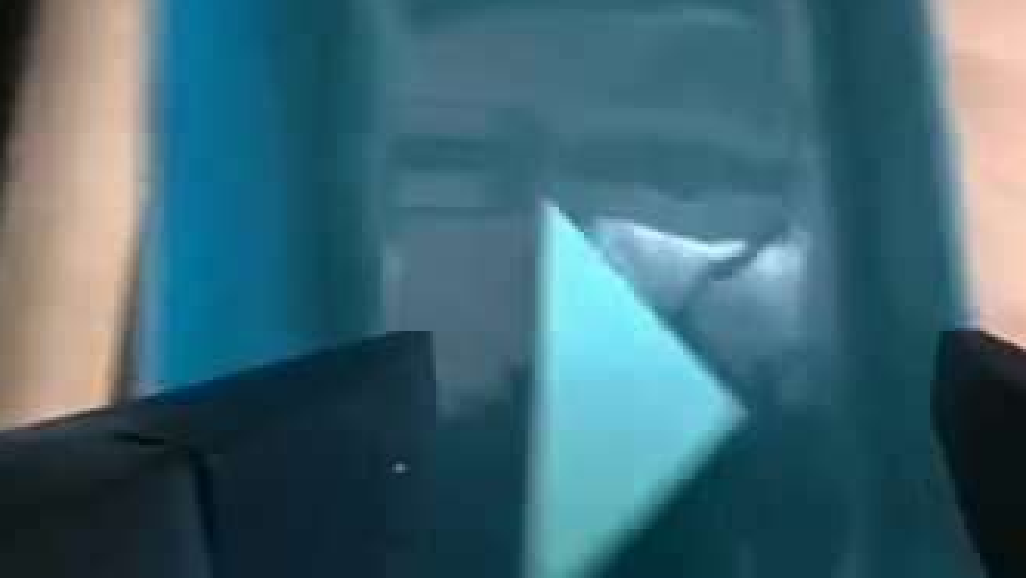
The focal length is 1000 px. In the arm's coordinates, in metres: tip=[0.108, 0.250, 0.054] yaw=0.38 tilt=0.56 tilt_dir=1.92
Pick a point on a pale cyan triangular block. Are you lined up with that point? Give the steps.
Pale cyan triangular block: pixel (635, 412)
Going straight down, the gripper lands at: (653, 392)
Gap right in the image ≈ -0.003 m
Gap up in the image ≈ -0.003 m
Image right, in the arm's axes = (cos(yaw), sin(yaw)) = (cos(0.38), sin(0.38)) = (0.929, 0.371)
Image up, in the arm's axes = (-sin(yaw), cos(yaw)) = (-0.371, 0.929)
Move = gap right × image right + gap up × image up = -0.003 × (0.929, 0.371) + (-0.003) × (-0.371, 0.929) = (-0.002, -0.004) m
Target = tip + move = (0.108, 0.250) + (-0.002, -0.004) = (0.106, 0.246) m
Length of the move = √((-0.002)² + (-0.004)²) = 0.004 m
Lined up (within 0.02 m)? 0.004 < 0.02, so yes
